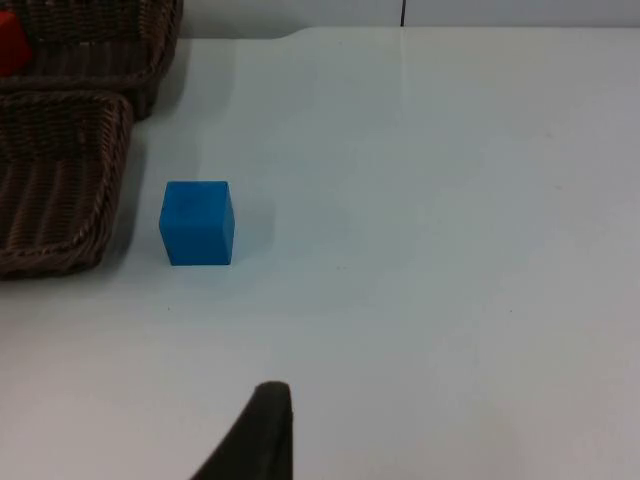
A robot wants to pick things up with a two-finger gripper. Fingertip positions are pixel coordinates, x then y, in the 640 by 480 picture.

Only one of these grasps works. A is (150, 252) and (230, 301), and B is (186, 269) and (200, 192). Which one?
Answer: B

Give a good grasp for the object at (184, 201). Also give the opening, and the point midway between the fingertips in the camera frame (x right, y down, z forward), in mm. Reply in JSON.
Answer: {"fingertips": [[157, 215], [238, 253]], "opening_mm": 83, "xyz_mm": [-99, -19, 496]}

